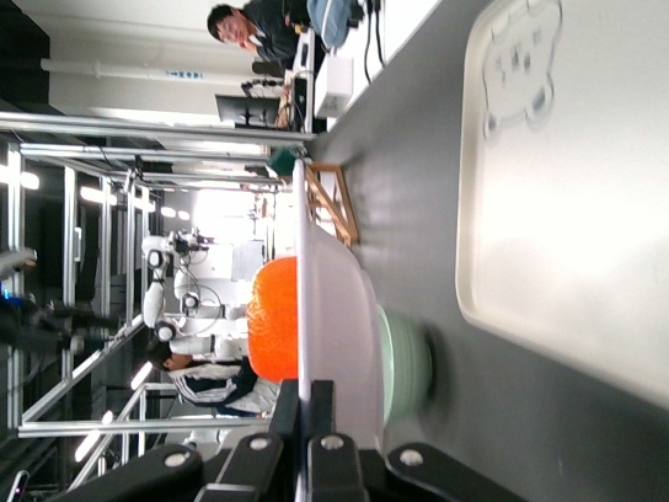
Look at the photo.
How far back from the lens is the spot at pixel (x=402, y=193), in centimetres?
66.3
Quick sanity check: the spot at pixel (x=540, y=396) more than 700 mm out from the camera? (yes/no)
no
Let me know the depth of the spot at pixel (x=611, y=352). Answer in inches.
10.6
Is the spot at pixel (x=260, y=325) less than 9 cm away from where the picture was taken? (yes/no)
no
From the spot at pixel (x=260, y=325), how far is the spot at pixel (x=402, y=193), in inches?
18.7
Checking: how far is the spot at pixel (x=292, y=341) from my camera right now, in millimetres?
214
